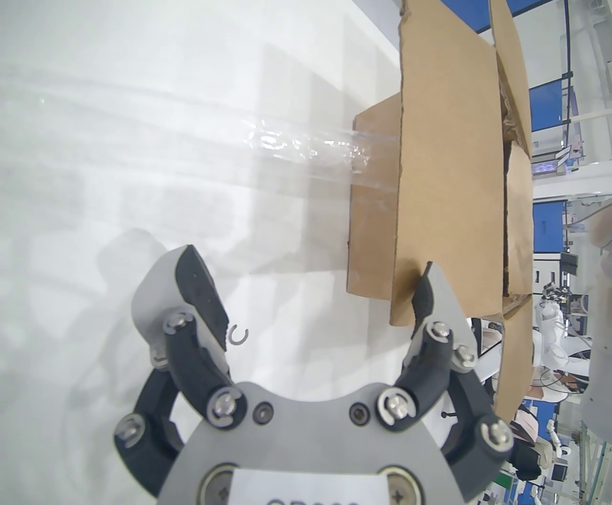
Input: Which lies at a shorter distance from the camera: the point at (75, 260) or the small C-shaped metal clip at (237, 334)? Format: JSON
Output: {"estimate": "point at (75, 260)"}
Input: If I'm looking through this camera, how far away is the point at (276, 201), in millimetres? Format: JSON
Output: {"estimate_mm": 227}
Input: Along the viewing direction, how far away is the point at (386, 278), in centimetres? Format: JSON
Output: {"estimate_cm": 24.6}
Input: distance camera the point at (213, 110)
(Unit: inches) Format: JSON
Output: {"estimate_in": 7.3}
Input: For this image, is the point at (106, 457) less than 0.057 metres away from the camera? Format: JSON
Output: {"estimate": false}
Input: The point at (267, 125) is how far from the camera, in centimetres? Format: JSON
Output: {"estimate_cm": 22.0}
